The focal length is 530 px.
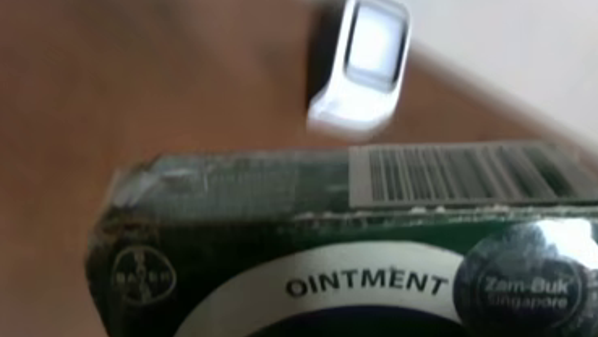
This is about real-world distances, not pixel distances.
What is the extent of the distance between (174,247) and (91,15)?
46.7cm

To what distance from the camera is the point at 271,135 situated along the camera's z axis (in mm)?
545

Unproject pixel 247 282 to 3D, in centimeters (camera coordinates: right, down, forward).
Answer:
(-0.6, 1.4, 6.3)

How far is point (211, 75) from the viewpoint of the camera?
52.5cm

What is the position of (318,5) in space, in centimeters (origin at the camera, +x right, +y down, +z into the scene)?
(2.4, -19.1, 62.1)

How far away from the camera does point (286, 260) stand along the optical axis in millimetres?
62

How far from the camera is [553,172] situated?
0.215ft

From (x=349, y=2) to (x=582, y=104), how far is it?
1.447 ft

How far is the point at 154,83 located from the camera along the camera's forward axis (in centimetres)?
49.3

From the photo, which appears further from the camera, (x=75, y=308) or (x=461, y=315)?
(x=75, y=308)

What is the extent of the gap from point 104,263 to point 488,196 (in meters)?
0.046

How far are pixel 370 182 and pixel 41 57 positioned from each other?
0.447 m

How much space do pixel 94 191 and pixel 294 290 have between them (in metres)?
0.415

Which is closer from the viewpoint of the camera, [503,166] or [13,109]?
[503,166]

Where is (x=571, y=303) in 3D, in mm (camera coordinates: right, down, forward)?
(33, 16, 60)

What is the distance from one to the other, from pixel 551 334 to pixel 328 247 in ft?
0.099

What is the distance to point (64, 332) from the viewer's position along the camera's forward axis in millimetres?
408

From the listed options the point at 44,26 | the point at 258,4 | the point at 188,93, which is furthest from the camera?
the point at 258,4

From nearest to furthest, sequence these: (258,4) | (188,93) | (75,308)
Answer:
1. (75,308)
2. (188,93)
3. (258,4)

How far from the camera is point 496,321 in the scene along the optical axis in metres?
0.062

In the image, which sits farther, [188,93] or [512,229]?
[188,93]

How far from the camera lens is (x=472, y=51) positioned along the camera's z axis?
0.668m

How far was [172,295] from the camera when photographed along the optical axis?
0.065m
